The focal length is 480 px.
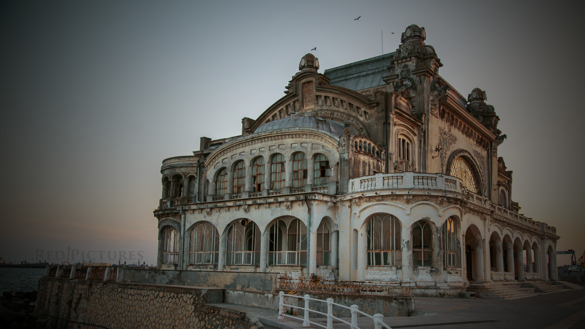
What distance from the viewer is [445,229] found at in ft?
88.7

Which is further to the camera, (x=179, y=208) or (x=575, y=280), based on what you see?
(x=575, y=280)

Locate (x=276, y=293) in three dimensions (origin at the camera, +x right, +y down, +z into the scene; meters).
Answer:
(-0.60, 4.89, 18.23)

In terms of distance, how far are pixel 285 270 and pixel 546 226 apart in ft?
105

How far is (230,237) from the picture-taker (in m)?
32.7

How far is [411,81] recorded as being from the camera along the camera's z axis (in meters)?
37.8

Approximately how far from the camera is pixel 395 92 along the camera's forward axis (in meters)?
34.7

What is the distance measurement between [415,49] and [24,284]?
243ft

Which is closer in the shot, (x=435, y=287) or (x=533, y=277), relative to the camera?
(x=435, y=287)

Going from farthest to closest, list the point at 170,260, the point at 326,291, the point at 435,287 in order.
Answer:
the point at 170,260 > the point at 435,287 > the point at 326,291

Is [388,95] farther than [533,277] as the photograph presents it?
No

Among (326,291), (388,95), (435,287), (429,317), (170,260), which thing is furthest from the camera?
(170,260)

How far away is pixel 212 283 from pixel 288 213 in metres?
7.89

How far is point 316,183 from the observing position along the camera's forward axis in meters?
31.2

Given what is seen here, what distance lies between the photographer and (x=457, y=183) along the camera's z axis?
27.3 metres

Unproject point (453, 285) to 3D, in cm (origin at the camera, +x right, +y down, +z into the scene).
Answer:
(873, 657, 2617)

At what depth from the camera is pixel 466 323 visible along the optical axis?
14.3 m

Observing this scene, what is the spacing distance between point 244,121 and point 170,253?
12.7 meters

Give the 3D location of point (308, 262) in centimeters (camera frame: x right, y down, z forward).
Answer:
(92, 551, 2714)

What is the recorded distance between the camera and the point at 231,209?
103ft

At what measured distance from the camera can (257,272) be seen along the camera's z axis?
19.8m

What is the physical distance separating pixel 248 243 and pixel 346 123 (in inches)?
396

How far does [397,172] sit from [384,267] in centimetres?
530
